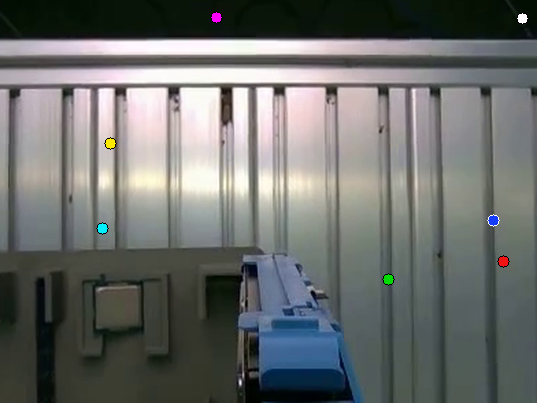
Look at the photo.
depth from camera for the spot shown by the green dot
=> Approx. 16.3 inches
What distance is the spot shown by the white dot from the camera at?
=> Approx. 52.4 inches
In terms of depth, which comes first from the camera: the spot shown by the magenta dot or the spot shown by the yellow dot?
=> The spot shown by the yellow dot
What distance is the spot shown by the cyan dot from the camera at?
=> Approx. 15.9 inches
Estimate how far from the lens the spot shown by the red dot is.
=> Approx. 16.5 inches
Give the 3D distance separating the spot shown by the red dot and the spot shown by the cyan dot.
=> Approx. 12.1 inches
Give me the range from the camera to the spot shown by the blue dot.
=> Approx. 16.7 inches
